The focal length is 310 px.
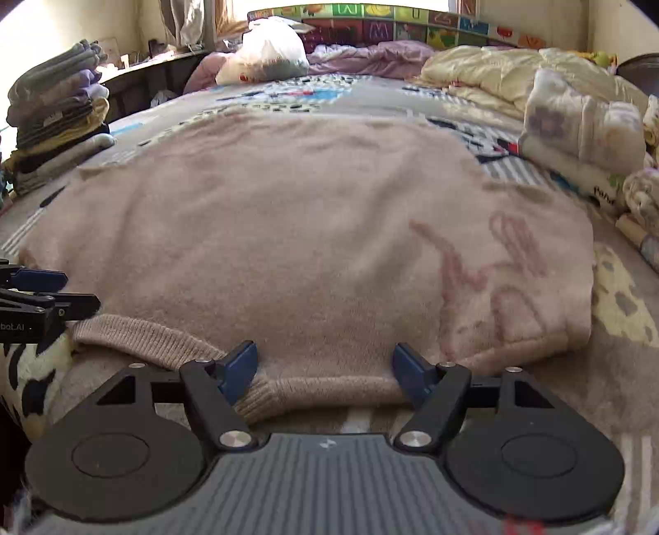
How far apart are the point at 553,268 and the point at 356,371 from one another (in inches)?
7.06

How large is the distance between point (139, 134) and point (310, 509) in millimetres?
714

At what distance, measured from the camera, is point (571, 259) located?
20.0 cm

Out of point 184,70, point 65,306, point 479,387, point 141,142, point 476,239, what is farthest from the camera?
point 184,70

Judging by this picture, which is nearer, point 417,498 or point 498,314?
point 417,498

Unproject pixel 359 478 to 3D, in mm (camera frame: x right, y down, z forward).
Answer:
(6, 36, 46)

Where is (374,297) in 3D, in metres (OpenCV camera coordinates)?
(0.028, 0.011, 0.174)

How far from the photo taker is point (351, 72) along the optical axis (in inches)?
42.24

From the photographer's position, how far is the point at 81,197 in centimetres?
28.5

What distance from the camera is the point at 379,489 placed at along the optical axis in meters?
0.043

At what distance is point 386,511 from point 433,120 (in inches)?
23.53

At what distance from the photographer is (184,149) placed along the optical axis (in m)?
0.356

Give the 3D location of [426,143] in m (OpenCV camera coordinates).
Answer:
(0.133, -0.178, 0.363)

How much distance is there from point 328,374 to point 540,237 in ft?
0.730

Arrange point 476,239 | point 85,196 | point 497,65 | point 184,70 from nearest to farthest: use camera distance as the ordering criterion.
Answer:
point 476,239 → point 85,196 → point 497,65 → point 184,70

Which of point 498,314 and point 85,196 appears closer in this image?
point 498,314

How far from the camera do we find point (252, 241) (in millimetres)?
210

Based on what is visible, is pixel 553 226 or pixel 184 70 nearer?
pixel 553 226

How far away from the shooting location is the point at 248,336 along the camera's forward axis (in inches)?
6.09

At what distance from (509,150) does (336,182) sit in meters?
0.338

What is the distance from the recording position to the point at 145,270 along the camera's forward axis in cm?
18.9

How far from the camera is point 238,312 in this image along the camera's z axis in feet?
0.545

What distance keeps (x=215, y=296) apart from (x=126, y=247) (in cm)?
10.6
